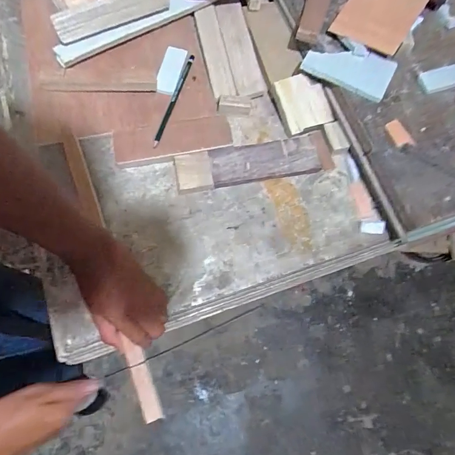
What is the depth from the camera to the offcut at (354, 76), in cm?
48.8
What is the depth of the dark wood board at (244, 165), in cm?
48.9
